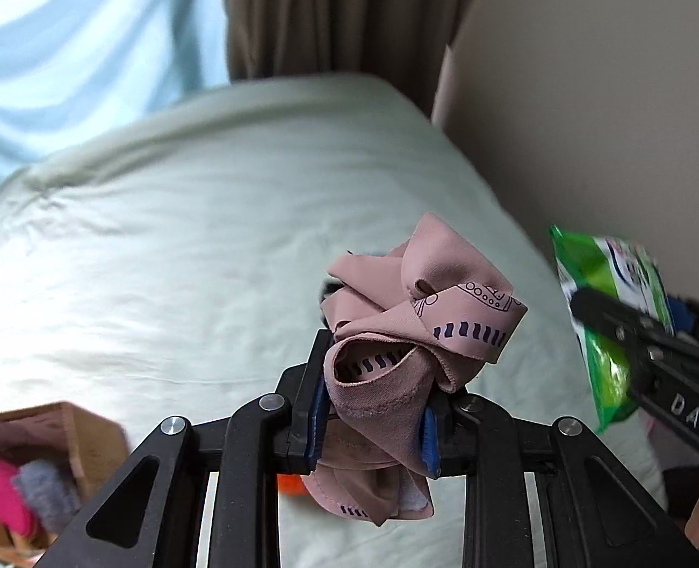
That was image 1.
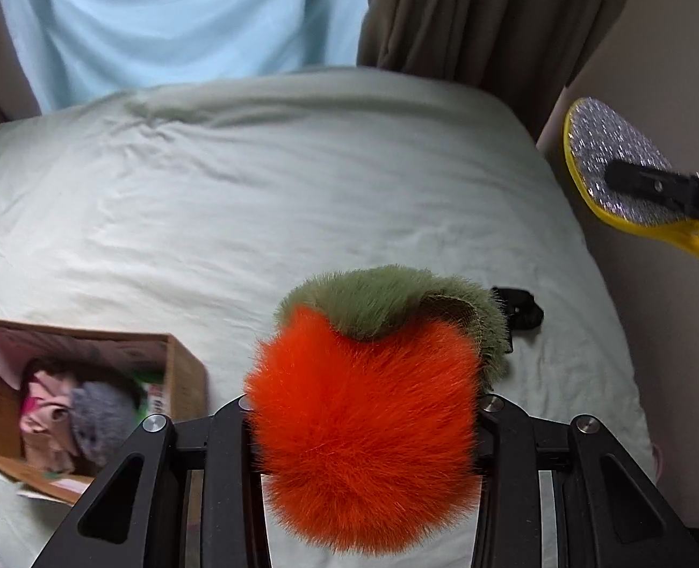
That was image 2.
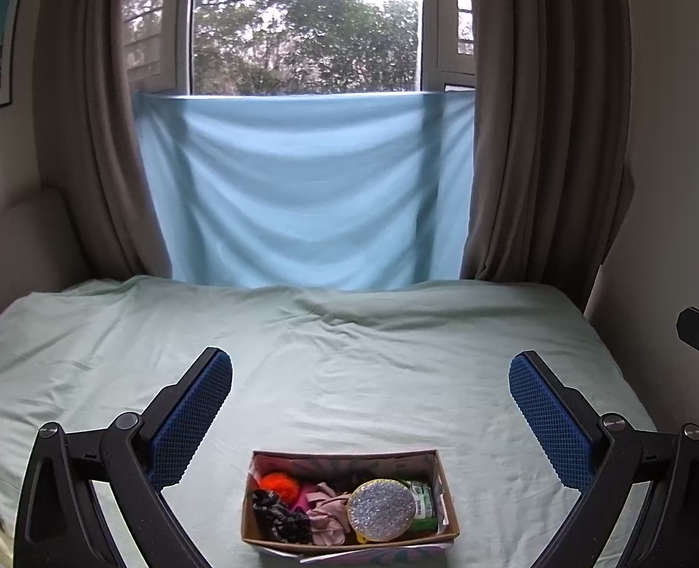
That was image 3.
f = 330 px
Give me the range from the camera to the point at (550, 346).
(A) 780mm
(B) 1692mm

(A) 780mm

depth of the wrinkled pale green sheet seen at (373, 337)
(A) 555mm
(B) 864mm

(B) 864mm

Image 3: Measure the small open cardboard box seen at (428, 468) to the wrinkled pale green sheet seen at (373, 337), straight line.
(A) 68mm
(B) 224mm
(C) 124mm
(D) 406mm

(D) 406mm

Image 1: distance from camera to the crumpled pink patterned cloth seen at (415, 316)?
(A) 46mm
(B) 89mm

(B) 89mm

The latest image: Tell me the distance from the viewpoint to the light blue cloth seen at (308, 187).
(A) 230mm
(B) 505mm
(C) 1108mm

(C) 1108mm

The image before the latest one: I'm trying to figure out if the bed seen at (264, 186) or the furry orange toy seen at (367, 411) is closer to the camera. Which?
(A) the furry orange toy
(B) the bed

(A) the furry orange toy

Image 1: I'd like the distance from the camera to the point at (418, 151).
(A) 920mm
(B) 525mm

(B) 525mm

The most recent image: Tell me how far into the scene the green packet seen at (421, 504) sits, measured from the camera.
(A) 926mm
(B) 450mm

(B) 450mm

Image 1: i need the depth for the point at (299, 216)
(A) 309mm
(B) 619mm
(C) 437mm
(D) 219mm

(C) 437mm

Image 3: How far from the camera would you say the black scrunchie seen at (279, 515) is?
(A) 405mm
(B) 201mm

(A) 405mm

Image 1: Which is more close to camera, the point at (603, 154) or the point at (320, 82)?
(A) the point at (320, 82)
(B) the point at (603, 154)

(B) the point at (603, 154)

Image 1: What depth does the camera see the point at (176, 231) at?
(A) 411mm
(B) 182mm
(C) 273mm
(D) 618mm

(A) 411mm

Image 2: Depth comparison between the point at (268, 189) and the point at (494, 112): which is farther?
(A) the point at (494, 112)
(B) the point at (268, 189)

(A) the point at (494, 112)

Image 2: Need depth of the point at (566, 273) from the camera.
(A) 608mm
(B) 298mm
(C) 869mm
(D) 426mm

(D) 426mm

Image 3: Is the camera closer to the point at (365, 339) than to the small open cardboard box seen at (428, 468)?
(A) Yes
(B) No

(B) No

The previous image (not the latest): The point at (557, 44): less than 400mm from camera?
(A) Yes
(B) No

(B) No

